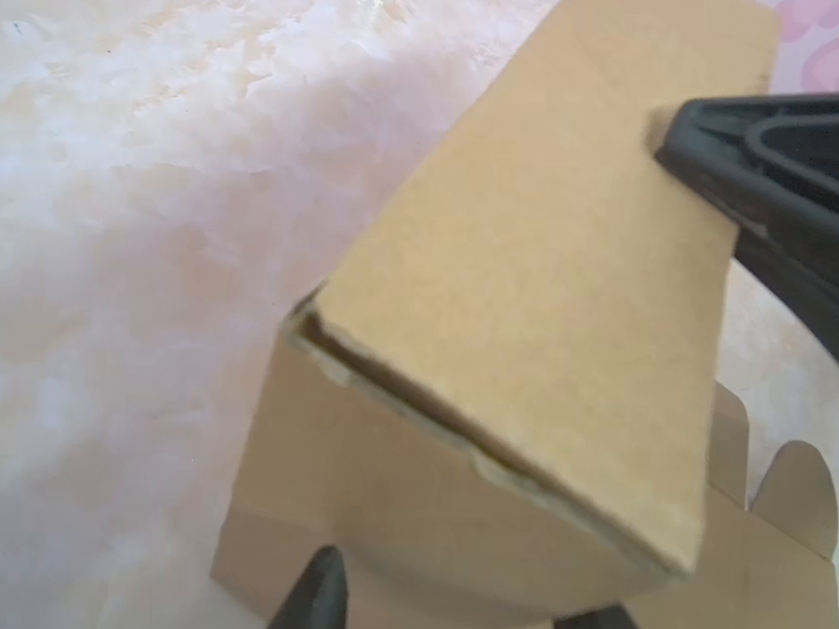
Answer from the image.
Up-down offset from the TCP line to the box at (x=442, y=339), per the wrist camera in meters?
0.049 m up
